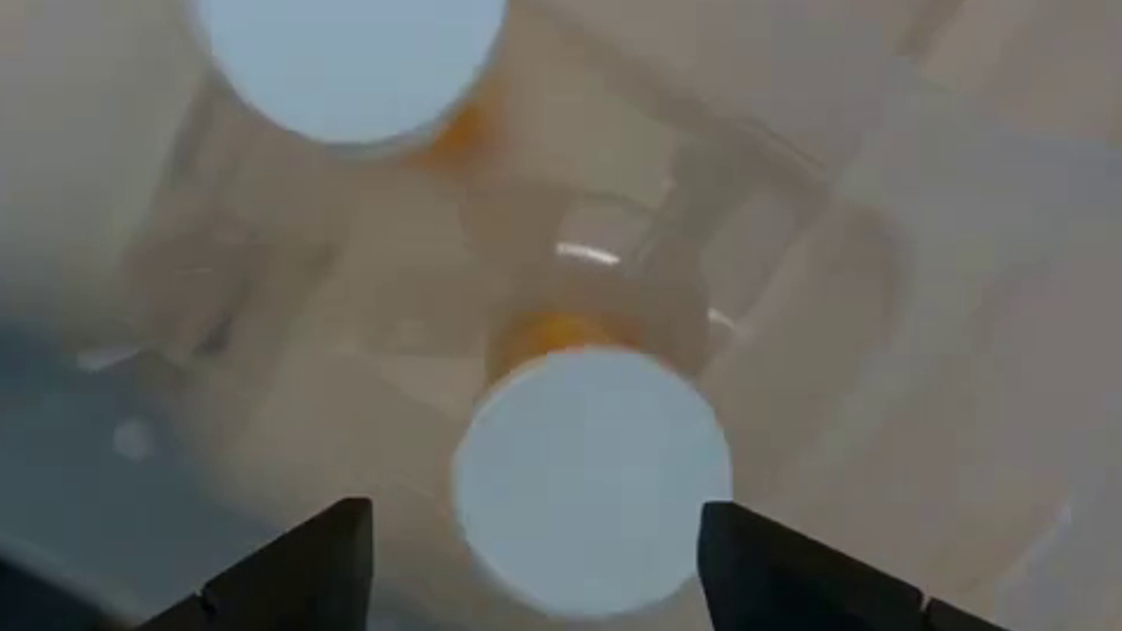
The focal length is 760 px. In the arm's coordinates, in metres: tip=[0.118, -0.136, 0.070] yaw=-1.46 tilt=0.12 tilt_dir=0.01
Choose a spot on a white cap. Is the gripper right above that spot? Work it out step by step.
White cap: pixel (594, 455)
Spot straight below the gripper: (545, 528)
Gap right in the picture ≈ 0.006 m
Gap up in the picture ≈ 0.011 m
Picture right, in the arm's axes = (cos(yaw), sin(yaw)) = (cos(-1.46), sin(-1.46)) = (0.111, -0.994)
Picture up, in the arm's axes = (-sin(yaw), cos(yaw)) = (0.994, 0.111)
Move = gap right * picture right + gap up * picture up = 0.006 * (0.111, -0.994) + 0.011 * (0.994, 0.111) = (0.012, -0.005) m
Goal = tip + move = (0.118, -0.136) + (0.012, -0.005) = (0.130, -0.141) m
Length of the move = sqrt(0.012^2 + (-0.005)^2) = 0.013 m
Lined up (within 0.02 m)? 0.013 < 0.02, so yes
